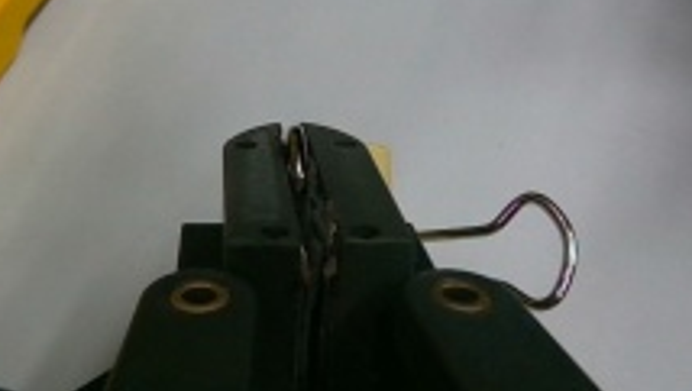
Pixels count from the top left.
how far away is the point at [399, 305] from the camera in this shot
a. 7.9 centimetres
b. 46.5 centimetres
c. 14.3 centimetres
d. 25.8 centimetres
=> a. 7.9 centimetres
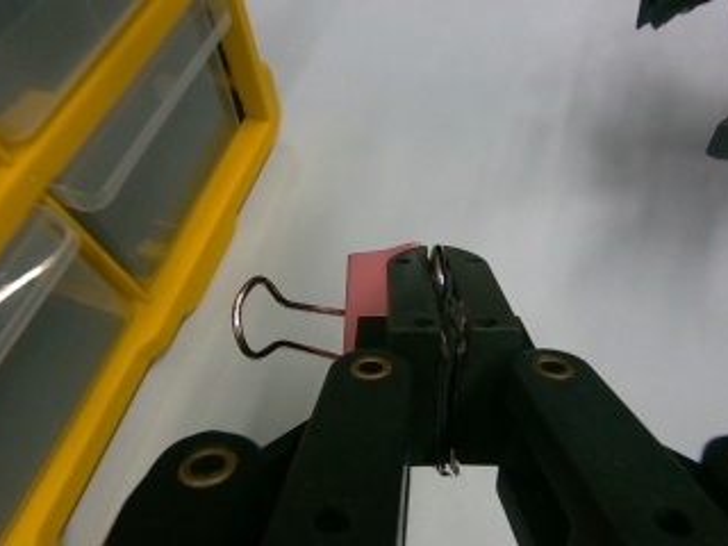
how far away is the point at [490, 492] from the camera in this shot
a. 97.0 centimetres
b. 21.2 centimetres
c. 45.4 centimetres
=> b. 21.2 centimetres
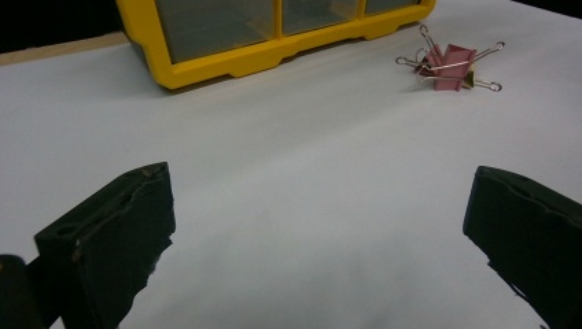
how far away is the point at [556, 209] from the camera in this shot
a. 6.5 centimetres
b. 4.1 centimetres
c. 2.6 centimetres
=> a. 6.5 centimetres
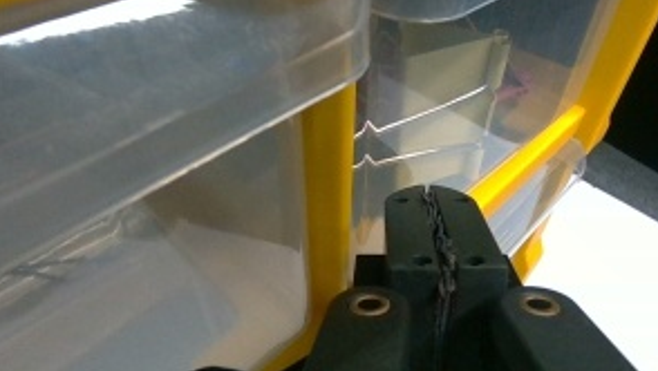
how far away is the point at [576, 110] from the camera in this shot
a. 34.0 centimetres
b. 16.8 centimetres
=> b. 16.8 centimetres
